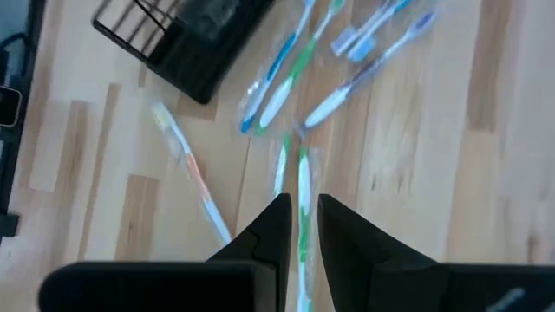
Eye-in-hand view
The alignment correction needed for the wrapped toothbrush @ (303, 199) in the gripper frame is 1 in right and 4 in down.
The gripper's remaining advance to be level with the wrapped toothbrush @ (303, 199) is 7 in.
